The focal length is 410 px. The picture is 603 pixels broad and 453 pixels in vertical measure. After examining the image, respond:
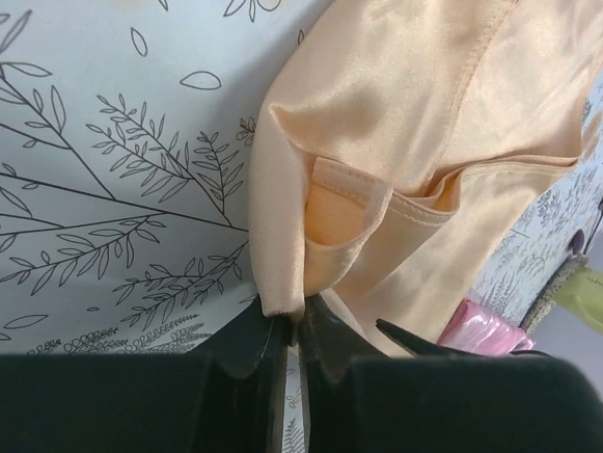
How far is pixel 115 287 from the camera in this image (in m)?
0.115

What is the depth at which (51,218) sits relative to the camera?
95 millimetres

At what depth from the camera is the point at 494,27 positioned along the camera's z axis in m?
0.175

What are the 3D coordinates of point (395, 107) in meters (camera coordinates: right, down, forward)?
(0.036, -0.045, 0.154)

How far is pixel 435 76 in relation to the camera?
0.536 ft

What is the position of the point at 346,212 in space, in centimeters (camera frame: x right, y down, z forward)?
(1.6, -0.5, 14.3)

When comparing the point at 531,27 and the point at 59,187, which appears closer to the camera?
the point at 59,187

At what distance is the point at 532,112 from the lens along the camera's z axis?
0.250m

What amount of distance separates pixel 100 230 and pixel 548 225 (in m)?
0.471

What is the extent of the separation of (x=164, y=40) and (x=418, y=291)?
211mm

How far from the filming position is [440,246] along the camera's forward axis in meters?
0.248

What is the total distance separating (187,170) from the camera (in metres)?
0.114

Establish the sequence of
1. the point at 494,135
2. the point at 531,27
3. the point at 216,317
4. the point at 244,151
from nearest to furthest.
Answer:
the point at 244,151
the point at 216,317
the point at 531,27
the point at 494,135

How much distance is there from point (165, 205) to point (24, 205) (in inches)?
1.34

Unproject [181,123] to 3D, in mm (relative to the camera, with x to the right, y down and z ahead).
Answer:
(-31, -27, 106)

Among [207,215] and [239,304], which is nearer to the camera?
[207,215]

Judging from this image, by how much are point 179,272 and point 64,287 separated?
33 mm

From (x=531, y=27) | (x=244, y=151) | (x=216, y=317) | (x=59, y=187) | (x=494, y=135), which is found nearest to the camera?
(x=59, y=187)

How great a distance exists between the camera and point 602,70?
1.035 feet

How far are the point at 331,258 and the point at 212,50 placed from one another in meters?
0.069

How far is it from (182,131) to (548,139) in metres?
0.275

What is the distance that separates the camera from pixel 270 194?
12.0 centimetres

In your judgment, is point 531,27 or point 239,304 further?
point 531,27
